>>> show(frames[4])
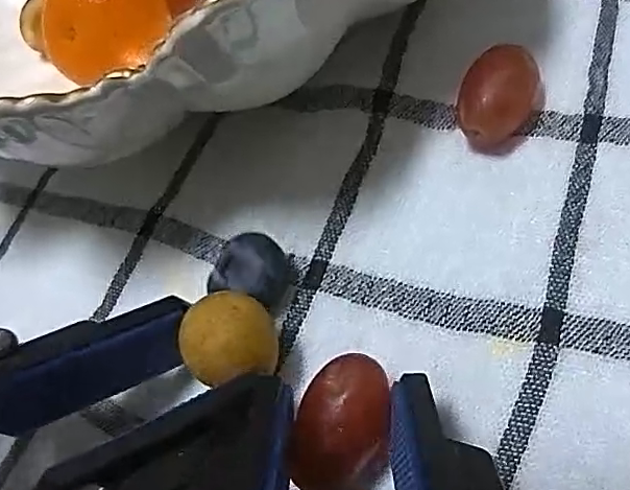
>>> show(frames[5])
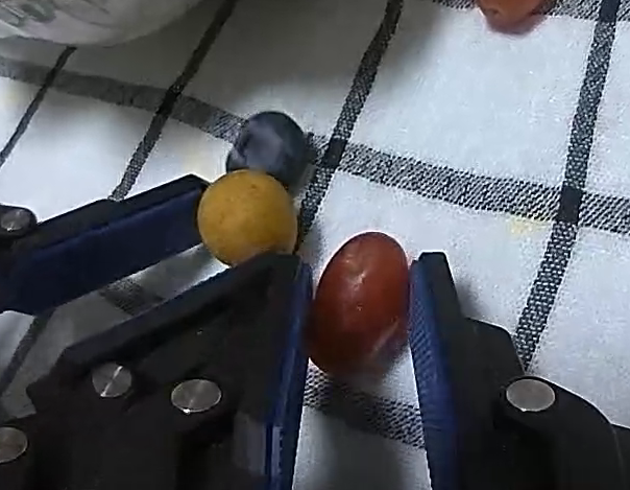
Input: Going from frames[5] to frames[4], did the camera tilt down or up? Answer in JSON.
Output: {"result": "up"}
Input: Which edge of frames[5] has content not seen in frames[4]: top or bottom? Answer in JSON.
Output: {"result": "bottom"}
